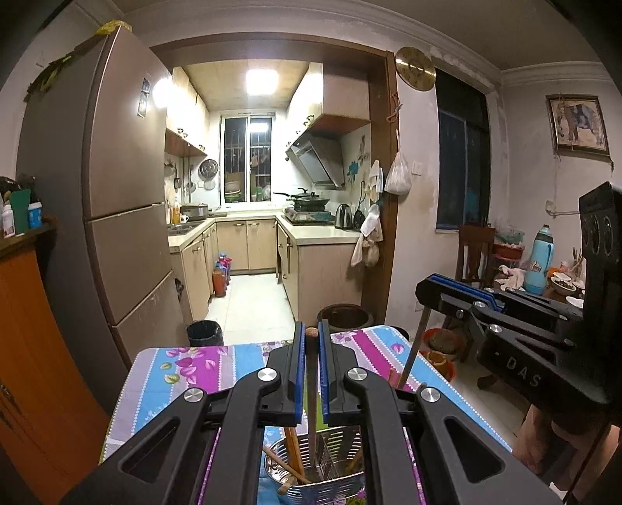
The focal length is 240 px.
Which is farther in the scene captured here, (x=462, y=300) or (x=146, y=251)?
(x=146, y=251)

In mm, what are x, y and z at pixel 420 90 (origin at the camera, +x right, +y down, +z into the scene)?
(747, -1175, 1173)

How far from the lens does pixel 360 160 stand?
1.749 metres

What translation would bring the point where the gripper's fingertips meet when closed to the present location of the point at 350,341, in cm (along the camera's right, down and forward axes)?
(11.4, 18.2, 51.5)

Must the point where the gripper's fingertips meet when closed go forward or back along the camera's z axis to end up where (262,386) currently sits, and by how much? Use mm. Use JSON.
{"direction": "back", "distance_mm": 60}

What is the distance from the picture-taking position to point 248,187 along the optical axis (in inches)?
129.86

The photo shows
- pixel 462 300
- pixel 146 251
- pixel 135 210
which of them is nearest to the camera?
pixel 462 300

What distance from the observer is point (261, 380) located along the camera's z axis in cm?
7.3

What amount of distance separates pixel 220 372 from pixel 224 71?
2.439 meters

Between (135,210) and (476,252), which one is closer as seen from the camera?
(135,210)

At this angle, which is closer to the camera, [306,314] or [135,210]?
[135,210]

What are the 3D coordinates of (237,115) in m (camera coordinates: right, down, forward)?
(-1.044, -2.138, 2.857)

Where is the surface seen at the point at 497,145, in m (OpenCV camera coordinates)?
(1.747, -1.106, 1.500)

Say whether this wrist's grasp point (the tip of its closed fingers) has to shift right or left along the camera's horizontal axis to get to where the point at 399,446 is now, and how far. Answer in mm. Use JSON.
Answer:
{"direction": "right", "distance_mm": 23}

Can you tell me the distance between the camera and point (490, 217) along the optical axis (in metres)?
1.753

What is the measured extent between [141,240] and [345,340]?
83.4cm

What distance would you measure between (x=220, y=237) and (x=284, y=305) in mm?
1252

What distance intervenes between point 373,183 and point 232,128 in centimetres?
259.7

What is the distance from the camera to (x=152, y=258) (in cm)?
86.1

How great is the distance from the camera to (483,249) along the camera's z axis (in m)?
1.639

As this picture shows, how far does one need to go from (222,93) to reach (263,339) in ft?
8.868

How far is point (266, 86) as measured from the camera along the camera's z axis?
210.6 cm

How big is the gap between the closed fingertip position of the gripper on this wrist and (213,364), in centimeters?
50.9

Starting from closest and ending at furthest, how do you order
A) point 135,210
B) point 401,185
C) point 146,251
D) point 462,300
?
point 462,300 → point 135,210 → point 146,251 → point 401,185

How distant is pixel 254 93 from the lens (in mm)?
2266

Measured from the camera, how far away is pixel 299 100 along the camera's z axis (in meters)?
1.983

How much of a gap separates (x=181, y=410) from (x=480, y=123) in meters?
2.491
